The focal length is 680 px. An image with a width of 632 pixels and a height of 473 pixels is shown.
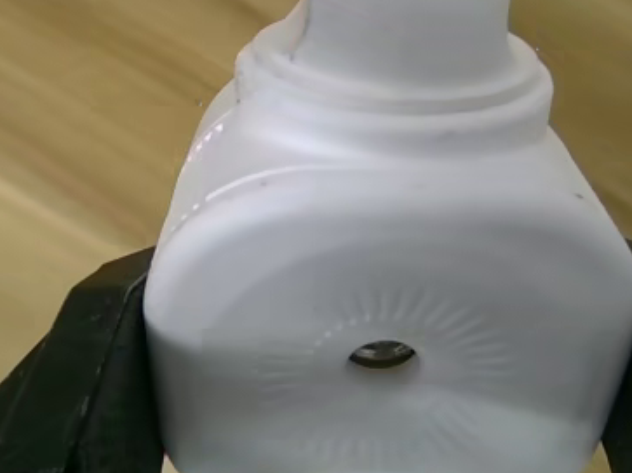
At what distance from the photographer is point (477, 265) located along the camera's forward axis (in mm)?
69

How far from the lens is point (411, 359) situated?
0.255ft

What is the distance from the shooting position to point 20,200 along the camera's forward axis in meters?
0.18

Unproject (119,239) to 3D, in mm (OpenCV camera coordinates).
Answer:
(-51, 1, 177)

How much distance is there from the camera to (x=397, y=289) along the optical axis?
2.79 inches

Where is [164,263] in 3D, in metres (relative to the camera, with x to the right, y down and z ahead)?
(-0.016, 0.003, 0.072)

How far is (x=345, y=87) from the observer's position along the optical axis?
6.8 centimetres

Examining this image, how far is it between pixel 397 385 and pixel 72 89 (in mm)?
135

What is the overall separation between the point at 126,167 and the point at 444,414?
0.400 feet

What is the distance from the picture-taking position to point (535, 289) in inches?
2.79

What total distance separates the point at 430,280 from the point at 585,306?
1.7 centimetres

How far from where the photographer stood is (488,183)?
0.220ft

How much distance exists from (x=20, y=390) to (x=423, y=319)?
0.04 metres

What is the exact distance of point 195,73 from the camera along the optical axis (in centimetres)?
17.7

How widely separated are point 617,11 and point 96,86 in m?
0.14

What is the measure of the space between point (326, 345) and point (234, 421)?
1.5 centimetres

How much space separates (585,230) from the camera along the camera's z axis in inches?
2.69

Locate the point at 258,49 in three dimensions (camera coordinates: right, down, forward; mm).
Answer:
(-7, -22, 77)
